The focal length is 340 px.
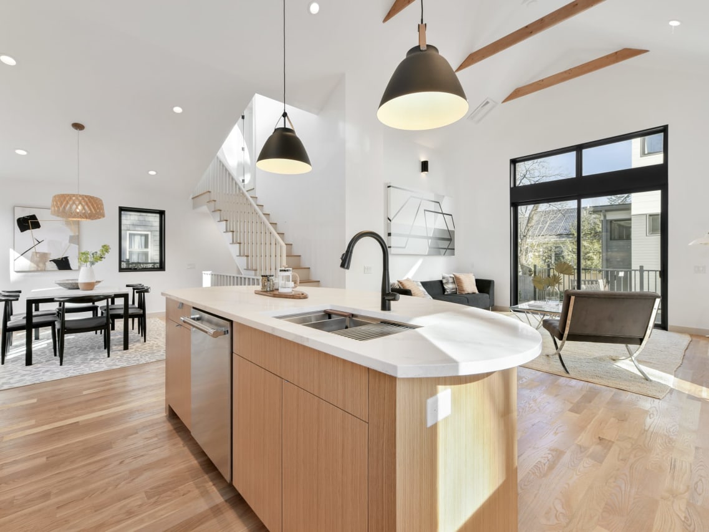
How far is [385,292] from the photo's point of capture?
157 cm

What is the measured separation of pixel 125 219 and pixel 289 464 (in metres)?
6.64

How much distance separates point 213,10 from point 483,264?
6146 millimetres

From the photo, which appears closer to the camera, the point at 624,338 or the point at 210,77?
the point at 624,338

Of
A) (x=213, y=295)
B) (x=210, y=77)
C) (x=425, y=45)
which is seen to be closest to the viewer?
(x=425, y=45)

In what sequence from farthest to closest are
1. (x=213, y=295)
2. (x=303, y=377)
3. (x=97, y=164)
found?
(x=97, y=164) → (x=213, y=295) → (x=303, y=377)

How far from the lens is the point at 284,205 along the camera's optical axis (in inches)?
219

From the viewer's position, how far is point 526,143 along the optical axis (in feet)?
21.6

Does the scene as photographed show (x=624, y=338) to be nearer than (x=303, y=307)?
No

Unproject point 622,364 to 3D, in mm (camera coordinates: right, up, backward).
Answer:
(2800, -1031, -3566)

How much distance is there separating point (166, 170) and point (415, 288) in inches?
185

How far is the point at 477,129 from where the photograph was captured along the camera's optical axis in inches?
278

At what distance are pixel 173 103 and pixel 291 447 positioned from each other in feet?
15.2

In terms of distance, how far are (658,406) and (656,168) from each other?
439cm

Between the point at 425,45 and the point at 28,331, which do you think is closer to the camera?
the point at 425,45

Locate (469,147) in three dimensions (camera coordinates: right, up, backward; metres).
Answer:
(2.47, 2.55, -7.26)

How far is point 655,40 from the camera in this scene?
13.9 ft

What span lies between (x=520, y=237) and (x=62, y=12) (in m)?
7.28

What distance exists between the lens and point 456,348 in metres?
0.97

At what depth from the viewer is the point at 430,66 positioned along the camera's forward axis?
1397 mm

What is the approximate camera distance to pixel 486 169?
23.3ft

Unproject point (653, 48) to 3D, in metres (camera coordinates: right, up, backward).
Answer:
(3.93, 2.87, -4.49)

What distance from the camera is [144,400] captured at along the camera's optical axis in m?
2.70
